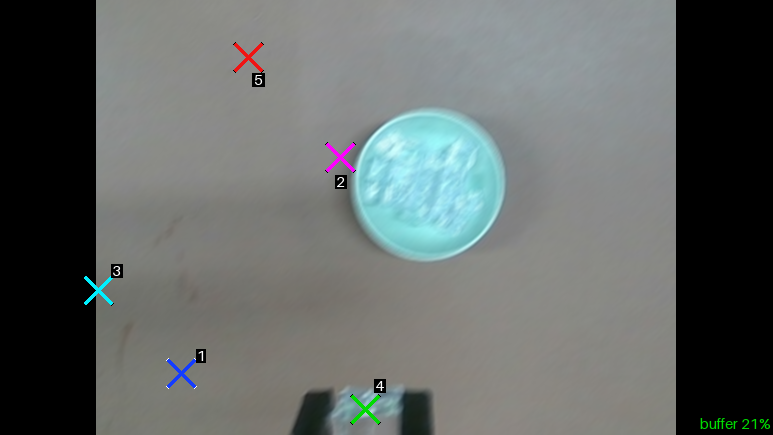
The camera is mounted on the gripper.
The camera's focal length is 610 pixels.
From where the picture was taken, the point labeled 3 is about 0.622 meters away.
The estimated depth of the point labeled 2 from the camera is 0.591 meters.
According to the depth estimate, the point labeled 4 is 0.153 meters from the camera.
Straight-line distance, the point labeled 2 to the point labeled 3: 0.283 meters.
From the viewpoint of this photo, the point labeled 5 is 0.578 meters away.
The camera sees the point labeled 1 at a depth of 0.635 meters.
